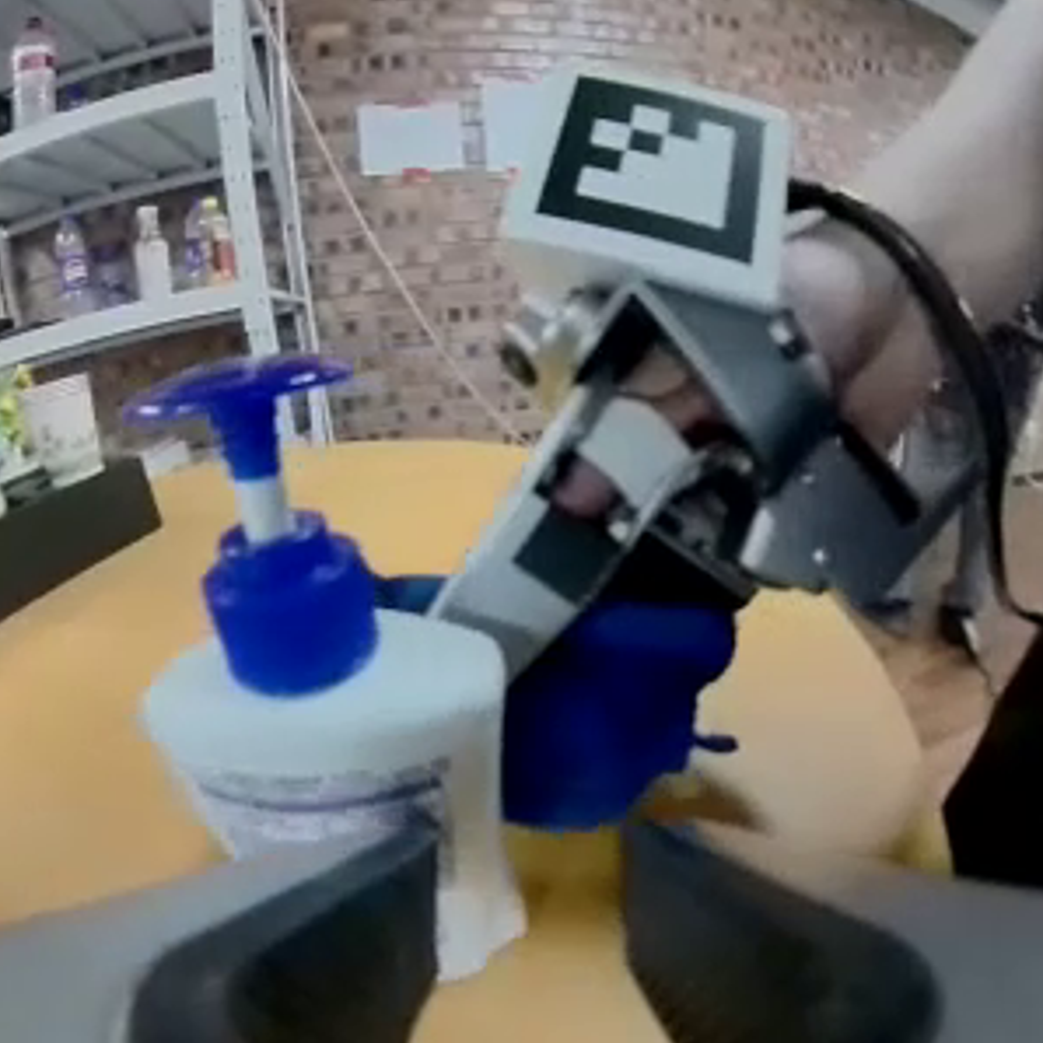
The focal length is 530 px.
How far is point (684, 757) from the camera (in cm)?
13.9
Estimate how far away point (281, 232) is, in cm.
127.2
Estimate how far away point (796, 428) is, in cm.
10.5
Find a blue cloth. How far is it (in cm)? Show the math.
Pixel: (600, 715)
Edge pixels: (612, 820), (623, 604)
Size in pixels = √((623 − 612)² + (820 − 604)²) = 216 px
Physical size ≈ 6.0 cm
Distance = focal length × physical size / size in pixels = 530 × 6.0 / 216 = 14.7 cm
